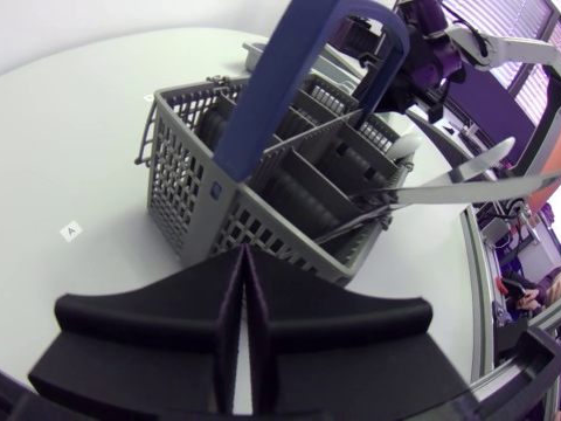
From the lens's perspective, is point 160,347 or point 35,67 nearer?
point 160,347

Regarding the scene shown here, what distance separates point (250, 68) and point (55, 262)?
50.5 centimetres

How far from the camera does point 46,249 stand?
0.15 meters

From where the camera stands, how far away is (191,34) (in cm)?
55.4

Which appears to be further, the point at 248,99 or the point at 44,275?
the point at 44,275

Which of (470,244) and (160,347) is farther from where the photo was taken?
(470,244)

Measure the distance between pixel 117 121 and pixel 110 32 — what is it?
361 mm

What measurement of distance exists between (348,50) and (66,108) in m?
1.40

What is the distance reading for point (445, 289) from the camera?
338 mm

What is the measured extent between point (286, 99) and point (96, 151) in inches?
9.11

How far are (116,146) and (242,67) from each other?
0.38m

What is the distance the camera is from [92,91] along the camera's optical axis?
277 millimetres

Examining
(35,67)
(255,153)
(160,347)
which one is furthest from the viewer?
(35,67)

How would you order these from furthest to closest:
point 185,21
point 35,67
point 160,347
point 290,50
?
point 185,21 → point 35,67 → point 290,50 → point 160,347

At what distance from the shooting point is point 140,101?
1.003ft

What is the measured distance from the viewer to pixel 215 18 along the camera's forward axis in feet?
2.28

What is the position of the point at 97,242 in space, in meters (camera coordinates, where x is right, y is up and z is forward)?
(-0.146, -0.029, 0.177)

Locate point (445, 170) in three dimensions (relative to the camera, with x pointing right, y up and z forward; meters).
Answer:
(0.516, 0.111, 0.698)

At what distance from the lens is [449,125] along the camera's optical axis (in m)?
1.42

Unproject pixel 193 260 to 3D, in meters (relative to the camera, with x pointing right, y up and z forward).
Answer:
(-0.062, -0.037, 0.182)

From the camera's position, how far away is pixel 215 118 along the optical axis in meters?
0.20

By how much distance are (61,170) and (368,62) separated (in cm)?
40.7

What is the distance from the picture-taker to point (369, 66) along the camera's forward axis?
0.985 feet
